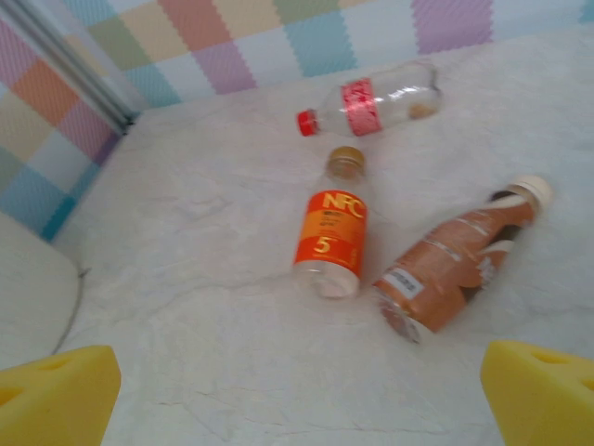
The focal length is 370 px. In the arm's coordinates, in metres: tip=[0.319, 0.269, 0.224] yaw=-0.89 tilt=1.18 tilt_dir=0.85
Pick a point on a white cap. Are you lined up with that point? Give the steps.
White cap: at (539, 188)
Where the gripper would land if lowered vertically: below the image
Gap right in the image: about 0.141 m
Gap up in the image: about 0.179 m
Image right, in the arm's axes = (cos(yaw), sin(yaw)) = (cos(-0.89), sin(-0.89)) = (0.629, -0.777)
Image up, in the arm's axes = (-sin(yaw), cos(yaw)) = (0.777, 0.629)
Move = gap right * image right + gap up * image up = 0.141 * (0.629, -0.777) + 0.179 * (0.777, 0.629) = (0.228, 0.003) m
Goal = tip + move = (0.319, 0.269) + (0.228, 0.003) = (0.547, 0.272) m
Length of the move = sqrt(0.228^2 + 0.003^2) = 0.228 m
Lined up (within 0.02 m)? 0.228 >= 0.02, so no
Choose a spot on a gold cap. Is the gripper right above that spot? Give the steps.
Gold cap: at (345, 152)
Where the gripper would land if lowered vertically: below the image
Gap right in the image: about -0.009 m
Gap up in the image: about 0.261 m
Image right, in the arm's axes = (cos(yaw), sin(yaw)) = (cos(-0.89), sin(-0.89)) = (0.629, -0.777)
Image up, in the arm's axes = (-sin(yaw), cos(yaw)) = (0.777, 0.629)
Move = gap right * image right + gap up * image up = -0.009 * (0.629, -0.777) + 0.261 * (0.777, 0.629) = (0.197, 0.171) m
Goal = tip + move = (0.319, 0.269) + (0.197, 0.171) = (0.516, 0.440) m
Length of the move = sqrt(0.197^2 + 0.171^2) = 0.261 m
Lined up (within 0.02 m)? 0.261 >= 0.02, so no
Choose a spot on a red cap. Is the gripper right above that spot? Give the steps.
Red cap: at (306, 118)
Where the gripper would land if lowered vertically: below the image
Gap right in the image: about -0.047 m
Gap up in the image: about 0.337 m
Image right, in the arm's axes = (cos(yaw), sin(yaw)) = (cos(-0.89), sin(-0.89)) = (0.629, -0.777)
Image up, in the arm's axes = (-sin(yaw), cos(yaw)) = (0.777, 0.629)
Move = gap right * image right + gap up * image up = -0.047 * (0.629, -0.777) + 0.337 * (0.777, 0.629) = (0.232, 0.248) m
Goal = tip + move = (0.319, 0.269) + (0.232, 0.248) = (0.551, 0.517) m
Length of the move = sqrt(0.232^2 + 0.248^2) = 0.340 m
Lined up (within 0.02 m)? 0.340 >= 0.02, so no
